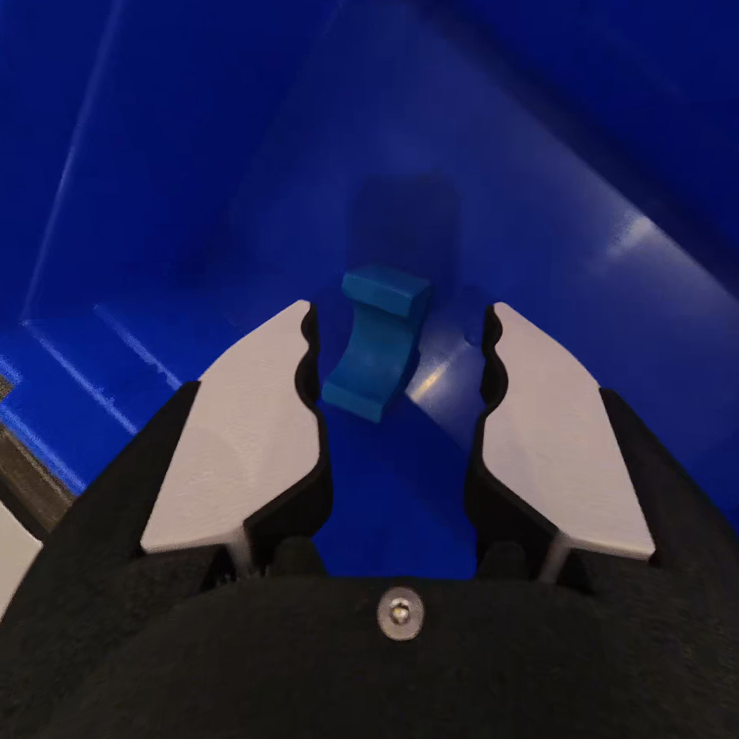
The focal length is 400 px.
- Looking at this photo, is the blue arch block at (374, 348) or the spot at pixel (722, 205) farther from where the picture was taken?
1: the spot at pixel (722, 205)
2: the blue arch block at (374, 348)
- 2
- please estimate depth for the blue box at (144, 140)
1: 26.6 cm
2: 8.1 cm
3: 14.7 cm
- 3
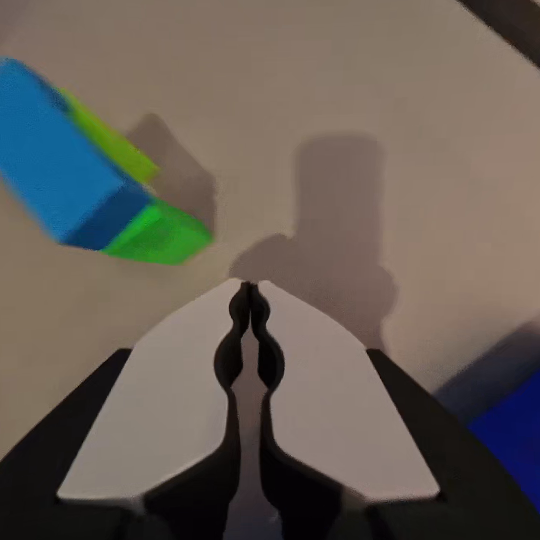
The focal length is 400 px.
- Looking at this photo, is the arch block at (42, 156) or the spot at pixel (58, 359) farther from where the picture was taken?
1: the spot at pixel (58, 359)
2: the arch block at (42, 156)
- 1
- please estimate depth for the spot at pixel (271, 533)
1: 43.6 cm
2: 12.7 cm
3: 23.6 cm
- 3
